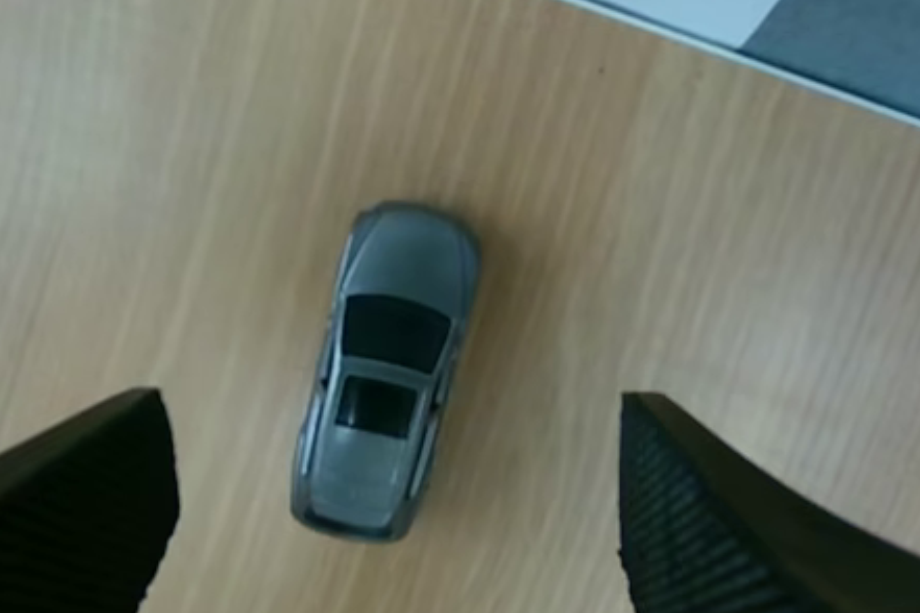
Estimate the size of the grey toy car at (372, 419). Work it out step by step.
Real span: about 6.6 cm
Endpoints: (344, 537), (424, 206)
Apparent span = sqrt((424 - 344)^2 + (537 - 206)^2) = 341 px
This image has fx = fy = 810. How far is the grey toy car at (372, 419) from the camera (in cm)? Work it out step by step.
Distance = focal length * real span / apparent span = 810 * 6.6 / 341 = 15.7 cm
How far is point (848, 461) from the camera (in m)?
0.167
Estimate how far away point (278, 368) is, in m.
0.168
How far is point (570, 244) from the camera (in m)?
0.165
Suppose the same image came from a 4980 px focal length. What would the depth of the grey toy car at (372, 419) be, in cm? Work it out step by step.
Distance = focal length * real span / apparent span = 4980 * 6.6 / 341 = 96.4 cm
